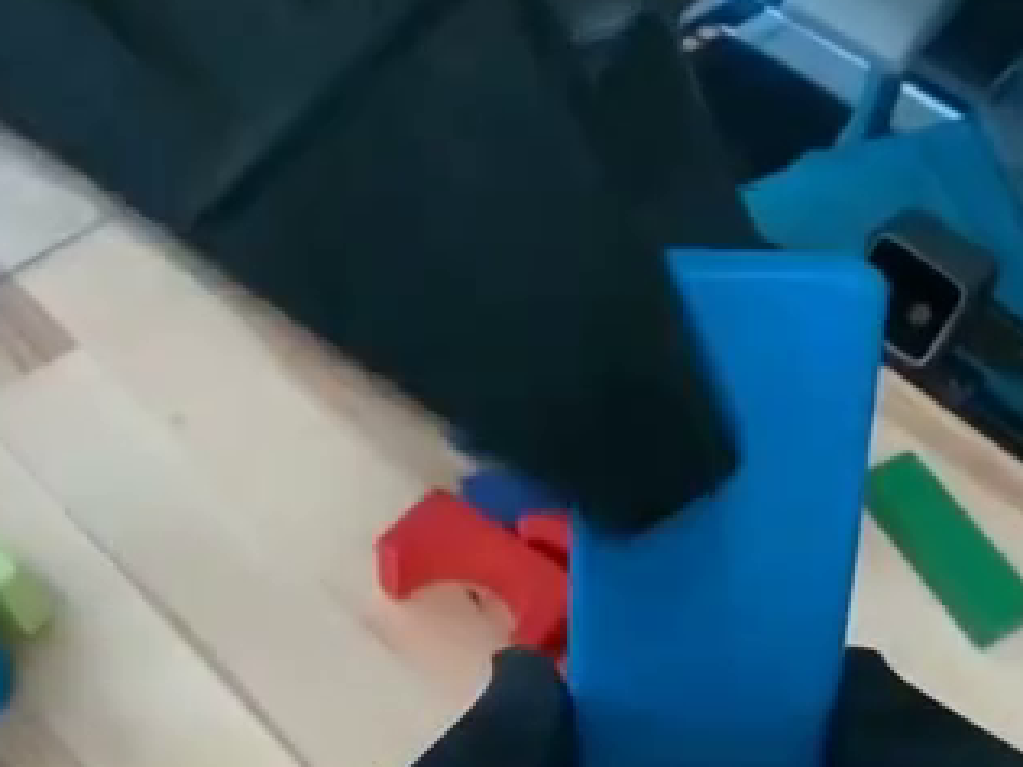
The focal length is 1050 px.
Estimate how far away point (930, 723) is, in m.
0.086
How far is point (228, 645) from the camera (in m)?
0.326
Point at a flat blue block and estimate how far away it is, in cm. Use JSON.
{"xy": [713, 629], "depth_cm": 8.9}
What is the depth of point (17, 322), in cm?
38.8
